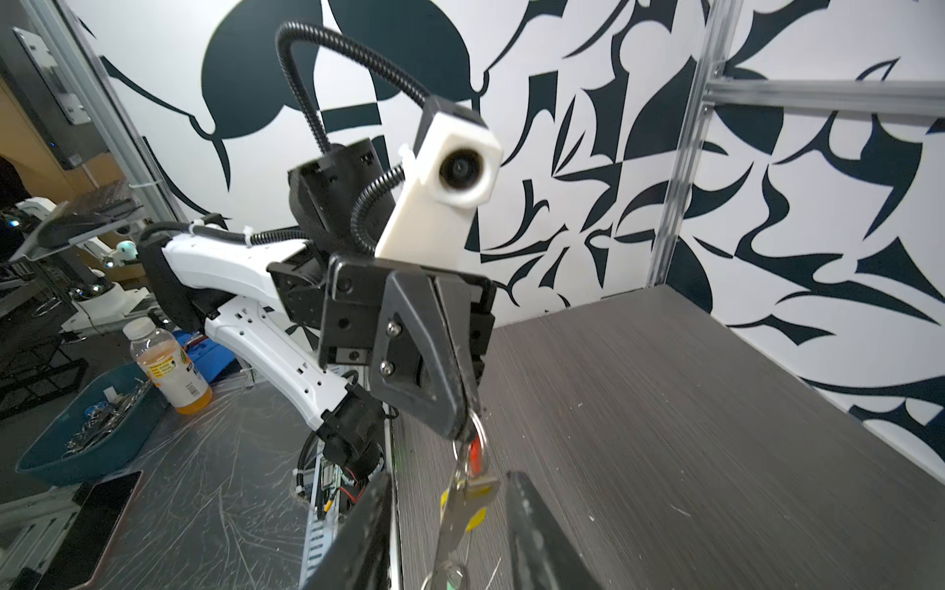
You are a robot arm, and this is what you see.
<question>Which half of the photo would a careless crop have to discard to lose the bottle at (162,359), right or left?</question>
<answer>Left</answer>
<question>Which thirds line could the blue bin at (106,461) reach without crossing the centre of the frame: left or right?</question>
<answer>Left</answer>
